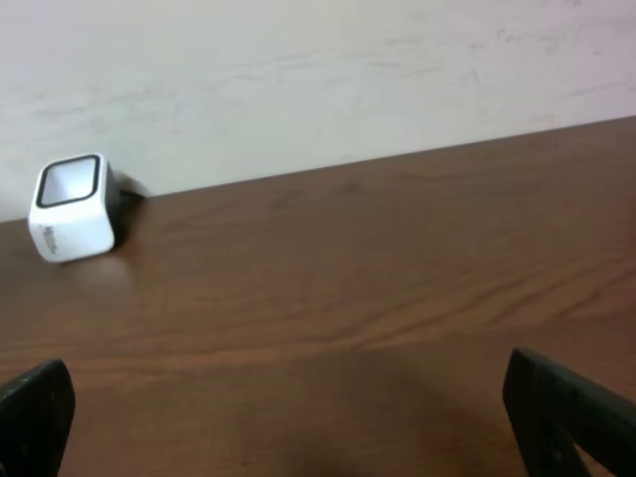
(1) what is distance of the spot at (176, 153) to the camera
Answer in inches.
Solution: 22.2 in.
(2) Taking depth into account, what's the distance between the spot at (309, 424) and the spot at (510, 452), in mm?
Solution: 115 mm.
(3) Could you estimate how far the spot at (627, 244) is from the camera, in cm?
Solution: 38.8 cm.
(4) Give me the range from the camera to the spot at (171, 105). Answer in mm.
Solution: 532 mm.
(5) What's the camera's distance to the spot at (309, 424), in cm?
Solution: 27.1 cm.
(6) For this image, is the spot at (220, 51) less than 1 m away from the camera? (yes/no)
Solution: Yes.
